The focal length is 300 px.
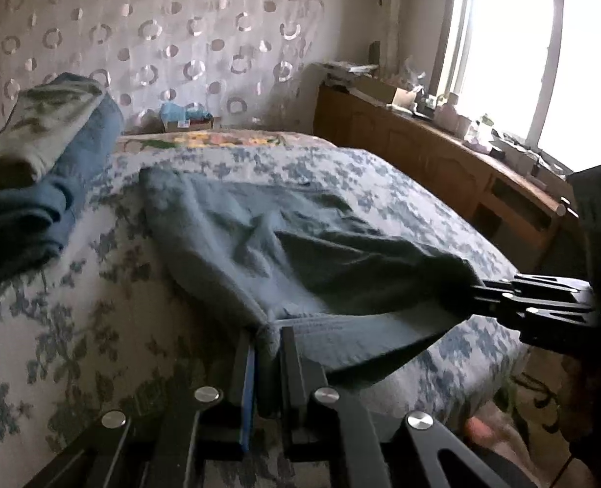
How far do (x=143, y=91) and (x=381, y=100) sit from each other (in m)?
1.49

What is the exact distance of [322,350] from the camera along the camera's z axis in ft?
0.43

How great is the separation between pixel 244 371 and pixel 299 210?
0.817 ft

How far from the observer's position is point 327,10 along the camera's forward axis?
171.4 cm

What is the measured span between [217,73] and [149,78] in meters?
0.45

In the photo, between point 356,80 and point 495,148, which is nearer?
point 495,148

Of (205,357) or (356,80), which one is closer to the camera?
(205,357)

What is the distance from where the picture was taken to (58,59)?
1133 millimetres

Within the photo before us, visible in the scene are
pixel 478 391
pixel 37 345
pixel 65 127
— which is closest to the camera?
pixel 37 345

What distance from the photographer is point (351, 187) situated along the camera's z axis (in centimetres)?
43.5

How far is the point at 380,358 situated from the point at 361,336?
15mm

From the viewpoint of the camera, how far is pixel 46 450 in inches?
3.45

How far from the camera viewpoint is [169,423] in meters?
0.06

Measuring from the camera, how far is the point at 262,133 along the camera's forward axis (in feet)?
4.76

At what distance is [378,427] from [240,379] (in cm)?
4.4

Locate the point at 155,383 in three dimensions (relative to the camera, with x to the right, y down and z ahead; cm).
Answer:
(-8.2, 8.0, 14.6)

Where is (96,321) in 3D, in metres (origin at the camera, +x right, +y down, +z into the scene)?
(-0.138, 0.052, 0.167)

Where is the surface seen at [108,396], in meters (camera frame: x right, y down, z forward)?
(-0.107, 0.086, 0.130)

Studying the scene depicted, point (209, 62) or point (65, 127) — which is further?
point (209, 62)

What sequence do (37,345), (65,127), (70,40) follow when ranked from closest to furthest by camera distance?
(37,345), (65,127), (70,40)

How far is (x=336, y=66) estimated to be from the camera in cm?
189.5

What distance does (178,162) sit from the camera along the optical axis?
1.306 feet
